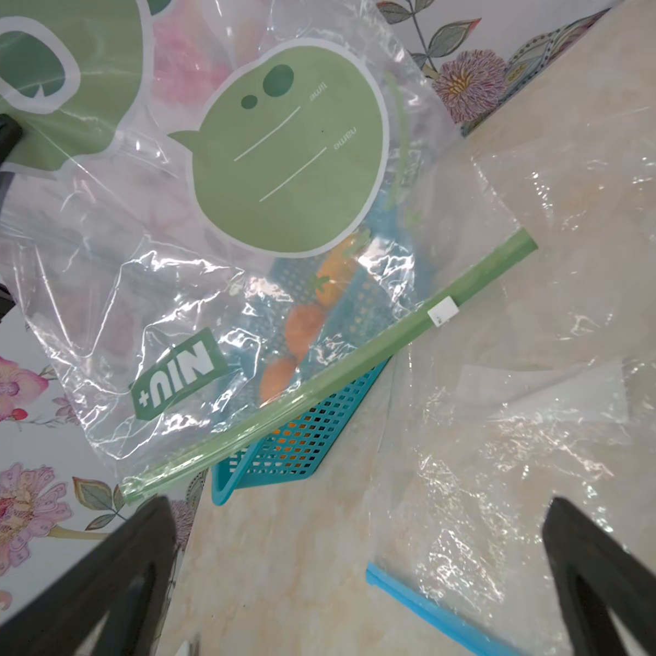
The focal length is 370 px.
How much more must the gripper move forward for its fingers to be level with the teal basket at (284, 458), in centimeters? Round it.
Roughly 23 cm
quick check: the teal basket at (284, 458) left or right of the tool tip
Left
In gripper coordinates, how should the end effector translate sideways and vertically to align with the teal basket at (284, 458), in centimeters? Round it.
Left: 9 cm and down: 22 cm
